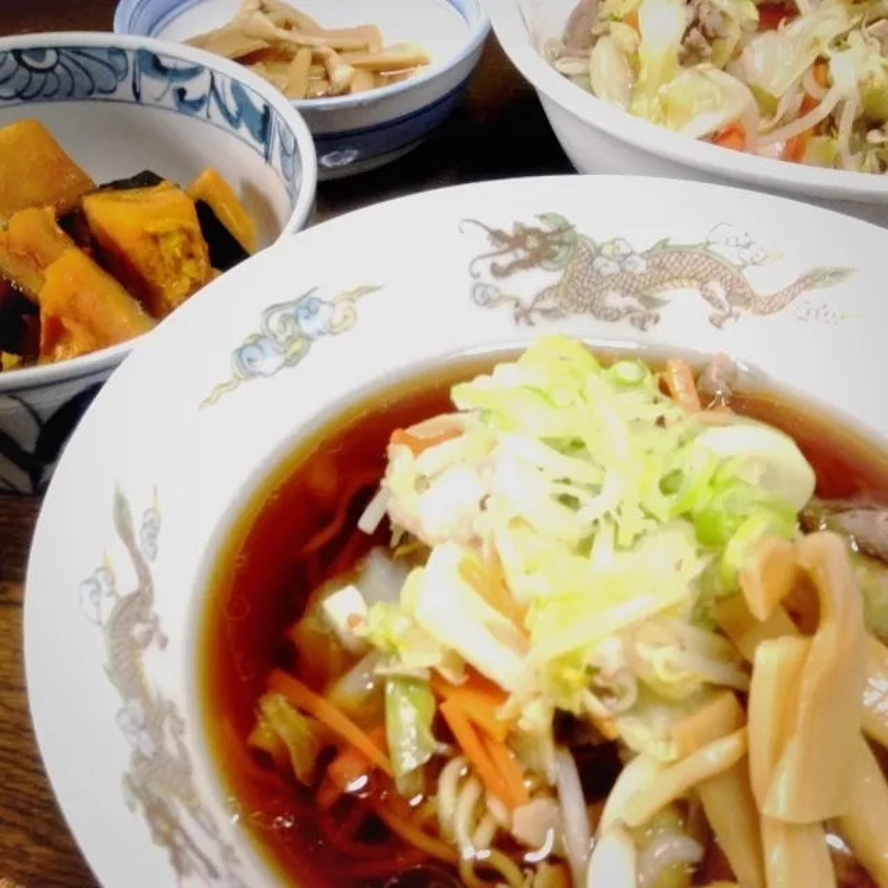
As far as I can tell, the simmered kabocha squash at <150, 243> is 16.4 inches from the camera.
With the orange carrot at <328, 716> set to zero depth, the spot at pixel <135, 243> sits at 2.6 inches.
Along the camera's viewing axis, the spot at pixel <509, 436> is 14.4 inches out.
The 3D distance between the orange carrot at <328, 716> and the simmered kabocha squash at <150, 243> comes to 5.6 inches.
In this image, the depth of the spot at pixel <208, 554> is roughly 14.6 inches.
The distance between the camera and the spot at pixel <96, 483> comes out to 13.3 inches.
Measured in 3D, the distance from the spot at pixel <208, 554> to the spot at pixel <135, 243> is 3.8 inches.
